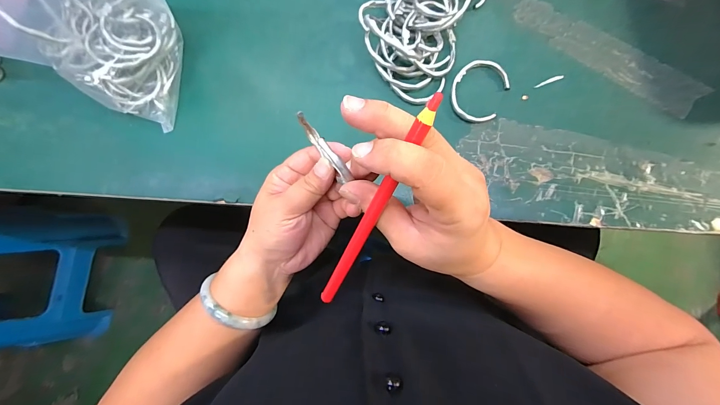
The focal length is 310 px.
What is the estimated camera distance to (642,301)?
23.8 centimetres

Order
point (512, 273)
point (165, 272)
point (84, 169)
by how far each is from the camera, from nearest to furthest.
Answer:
point (512, 273)
point (84, 169)
point (165, 272)

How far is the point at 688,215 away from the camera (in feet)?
0.963

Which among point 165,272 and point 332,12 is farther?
point 165,272

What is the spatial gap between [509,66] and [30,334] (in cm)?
130.4

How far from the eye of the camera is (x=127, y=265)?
3.629 ft

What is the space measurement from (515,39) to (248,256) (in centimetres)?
34.5

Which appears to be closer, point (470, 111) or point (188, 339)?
point (188, 339)

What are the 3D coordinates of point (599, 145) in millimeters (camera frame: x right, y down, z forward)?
(239, -57, 307)

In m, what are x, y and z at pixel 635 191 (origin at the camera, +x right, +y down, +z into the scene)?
(0.268, -0.011, 0.298)

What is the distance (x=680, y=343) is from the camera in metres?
0.224

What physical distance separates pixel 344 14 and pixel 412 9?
3.11 inches

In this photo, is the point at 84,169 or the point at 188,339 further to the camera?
the point at 84,169

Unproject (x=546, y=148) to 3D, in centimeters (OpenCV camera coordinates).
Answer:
(18.9, -5.5, 31.1)

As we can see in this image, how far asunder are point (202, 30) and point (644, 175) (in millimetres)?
493

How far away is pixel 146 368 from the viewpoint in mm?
254

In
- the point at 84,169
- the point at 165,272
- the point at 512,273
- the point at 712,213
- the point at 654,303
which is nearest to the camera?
the point at 512,273

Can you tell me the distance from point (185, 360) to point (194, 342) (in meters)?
0.014

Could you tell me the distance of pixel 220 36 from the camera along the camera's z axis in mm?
353

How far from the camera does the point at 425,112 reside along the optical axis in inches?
5.72

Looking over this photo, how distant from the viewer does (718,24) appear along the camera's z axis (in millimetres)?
311

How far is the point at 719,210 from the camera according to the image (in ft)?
0.956

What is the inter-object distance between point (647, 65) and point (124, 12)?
0.539 metres
